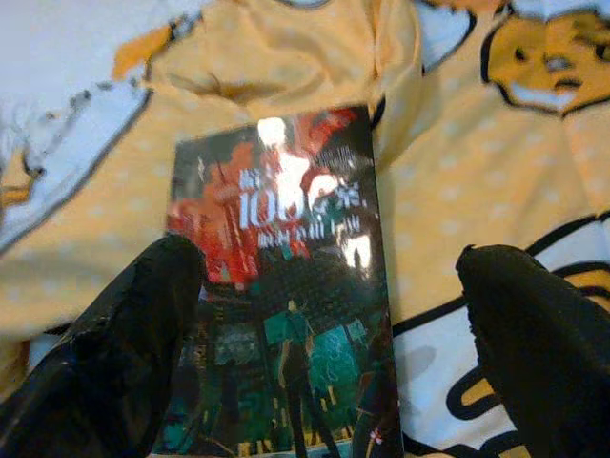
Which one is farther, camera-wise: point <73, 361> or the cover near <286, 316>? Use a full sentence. Between point <73, 361> and the cover near <286, 316>, the object deeper in the scene is the cover near <286, 316>.
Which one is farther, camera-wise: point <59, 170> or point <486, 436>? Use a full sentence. Between point <59, 170> and point <486, 436>, the object deeper in the scene is point <59, 170>.
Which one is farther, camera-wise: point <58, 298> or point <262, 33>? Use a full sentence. Between point <58, 298> and point <262, 33>, the object deeper in the scene is point <262, 33>.
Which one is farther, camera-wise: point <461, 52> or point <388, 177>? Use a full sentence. Between point <461, 52> and point <388, 177>, the object deeper in the scene is point <461, 52>.
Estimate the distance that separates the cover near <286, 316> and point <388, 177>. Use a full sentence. Going straight from the cover near <286, 316> to point <388, 177> covers 4.2 in.
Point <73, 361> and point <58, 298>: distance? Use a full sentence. From point <73, 361> to point <58, 298> it is 9.0 in.
